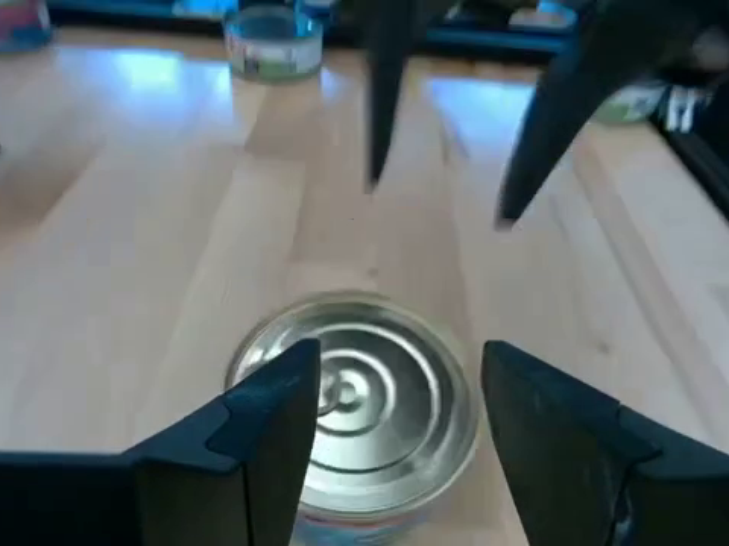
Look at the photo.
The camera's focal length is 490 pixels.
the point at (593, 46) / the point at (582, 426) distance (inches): 5.2
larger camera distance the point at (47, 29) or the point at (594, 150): point at (47, 29)
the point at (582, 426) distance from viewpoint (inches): 2.7
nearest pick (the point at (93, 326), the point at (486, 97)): point at (93, 326)
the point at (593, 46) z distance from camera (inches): 6.1
